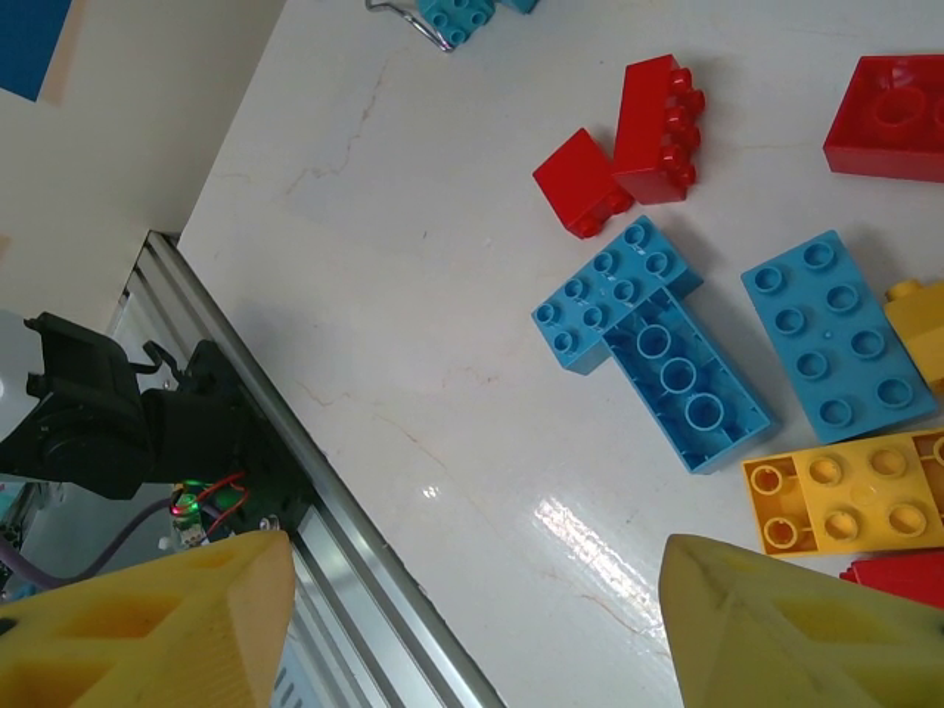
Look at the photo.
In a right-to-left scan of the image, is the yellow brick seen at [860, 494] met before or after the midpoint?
before
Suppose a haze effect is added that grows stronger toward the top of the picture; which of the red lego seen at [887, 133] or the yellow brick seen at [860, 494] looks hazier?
the red lego
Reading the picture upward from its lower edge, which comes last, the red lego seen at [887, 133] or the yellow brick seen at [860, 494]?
the red lego
